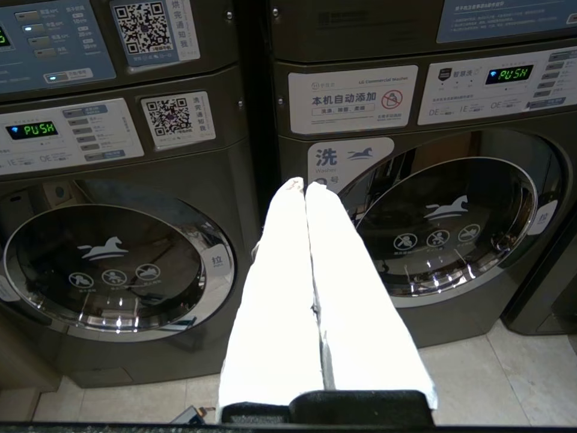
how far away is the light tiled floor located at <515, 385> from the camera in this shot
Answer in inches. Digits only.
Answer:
47.2
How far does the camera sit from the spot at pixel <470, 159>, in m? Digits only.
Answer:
0.756
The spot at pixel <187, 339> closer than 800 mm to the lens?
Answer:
Nope
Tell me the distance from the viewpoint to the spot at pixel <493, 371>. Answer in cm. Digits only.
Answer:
122.9
